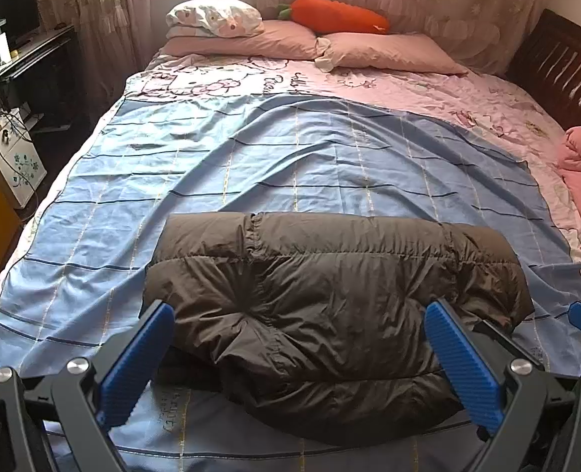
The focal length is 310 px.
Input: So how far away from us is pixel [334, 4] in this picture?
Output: About 1159 millimeters.
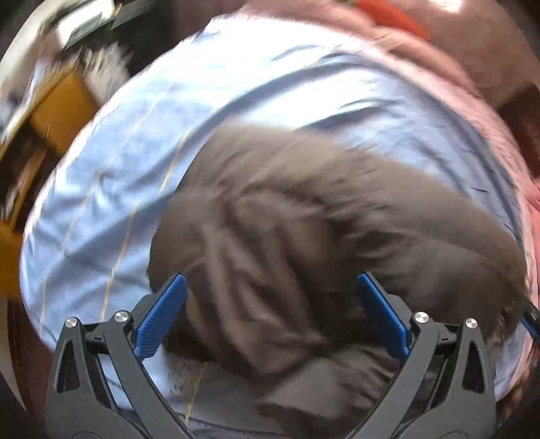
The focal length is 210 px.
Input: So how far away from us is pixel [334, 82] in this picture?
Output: About 362 millimeters.
